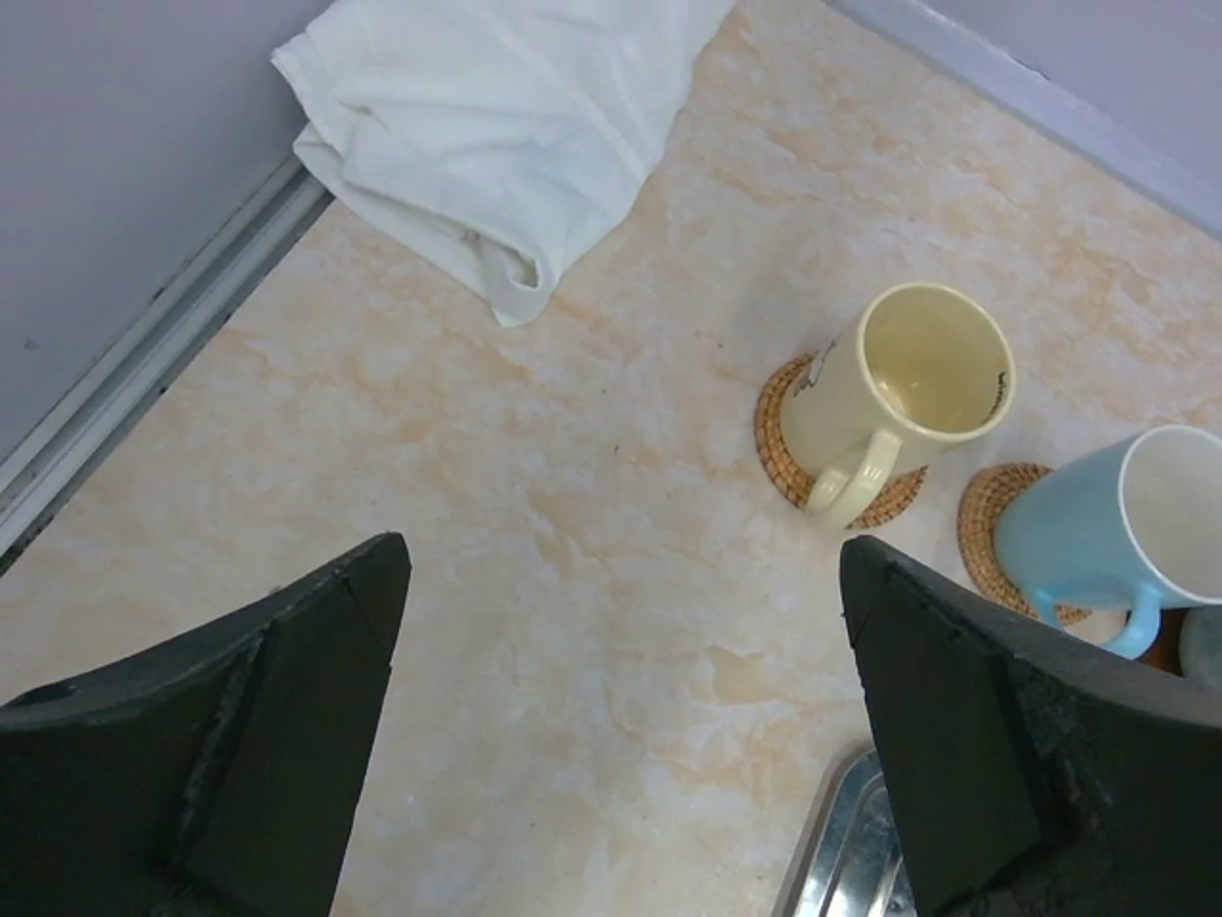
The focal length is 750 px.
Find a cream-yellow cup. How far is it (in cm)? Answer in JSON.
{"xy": [913, 383], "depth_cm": 41.7}
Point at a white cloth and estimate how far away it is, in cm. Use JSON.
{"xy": [493, 132], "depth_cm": 42.7}
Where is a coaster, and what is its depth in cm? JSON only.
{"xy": [783, 469], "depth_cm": 41.7}
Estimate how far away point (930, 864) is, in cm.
10.7
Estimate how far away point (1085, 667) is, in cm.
8.2
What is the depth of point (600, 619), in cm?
37.7
